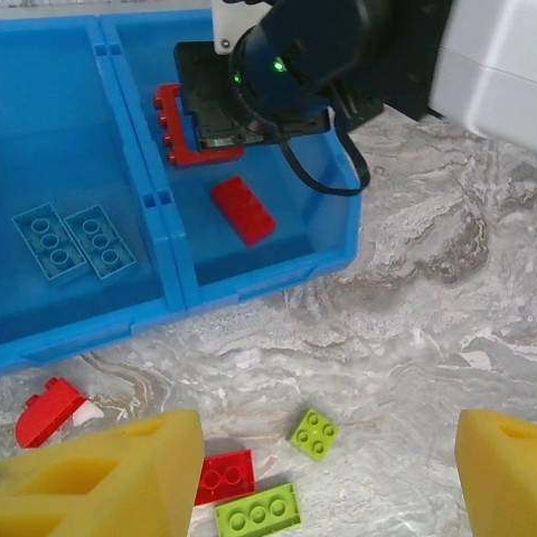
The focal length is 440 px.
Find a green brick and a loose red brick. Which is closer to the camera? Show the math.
Green brick: at (313, 433), depth ≈ 36.3 cm
Loose red brick: at (242, 209), depth ≈ 41.5 cm
Depths: 36.3 < 41.5
Answer: green brick
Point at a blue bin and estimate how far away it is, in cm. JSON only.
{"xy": [263, 272], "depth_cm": 36.3}
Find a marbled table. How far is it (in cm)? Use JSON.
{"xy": [464, 290], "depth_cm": 47.7}
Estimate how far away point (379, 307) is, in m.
0.44
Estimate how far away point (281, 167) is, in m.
0.46
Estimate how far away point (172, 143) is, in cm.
36.7
